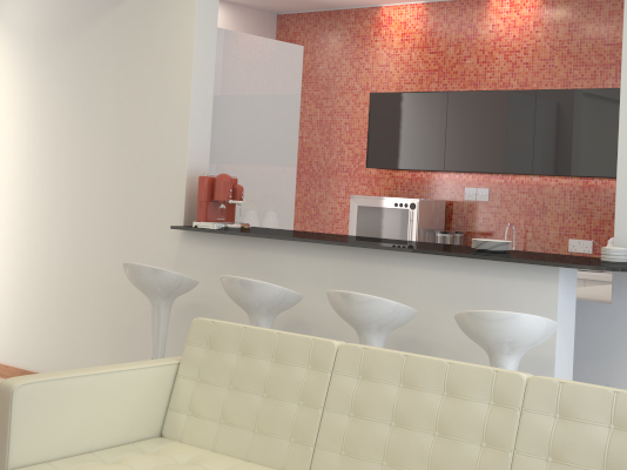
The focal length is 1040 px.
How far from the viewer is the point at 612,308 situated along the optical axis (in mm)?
5358

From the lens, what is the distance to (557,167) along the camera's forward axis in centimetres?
786

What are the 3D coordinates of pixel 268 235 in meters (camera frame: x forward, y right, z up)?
(5.89, -0.25, 0.00)

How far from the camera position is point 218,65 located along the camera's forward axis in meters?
6.85

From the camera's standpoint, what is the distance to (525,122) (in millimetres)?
8035

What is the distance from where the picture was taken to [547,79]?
8288mm

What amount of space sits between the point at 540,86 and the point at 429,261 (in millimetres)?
3521

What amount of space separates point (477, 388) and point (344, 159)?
624 centimetres

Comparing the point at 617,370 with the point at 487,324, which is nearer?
the point at 487,324

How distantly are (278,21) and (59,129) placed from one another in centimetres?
348

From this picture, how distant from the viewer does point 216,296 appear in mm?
6299

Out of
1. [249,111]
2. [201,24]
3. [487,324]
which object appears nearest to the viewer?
[487,324]

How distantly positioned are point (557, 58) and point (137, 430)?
5.28 metres

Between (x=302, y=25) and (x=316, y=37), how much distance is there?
23 cm

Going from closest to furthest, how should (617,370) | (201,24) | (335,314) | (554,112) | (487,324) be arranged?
(487,324)
(617,370)
(335,314)
(201,24)
(554,112)

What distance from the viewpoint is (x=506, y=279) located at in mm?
5039

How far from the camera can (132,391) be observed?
4.19m

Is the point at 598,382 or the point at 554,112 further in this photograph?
the point at 554,112

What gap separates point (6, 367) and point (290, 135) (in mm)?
2633

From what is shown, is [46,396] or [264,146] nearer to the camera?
[46,396]

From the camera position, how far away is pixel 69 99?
23.7ft

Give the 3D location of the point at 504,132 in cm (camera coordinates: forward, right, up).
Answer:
(815, 151, 81)

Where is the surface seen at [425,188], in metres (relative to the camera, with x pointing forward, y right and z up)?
(9.05, 0.98, 0.41)
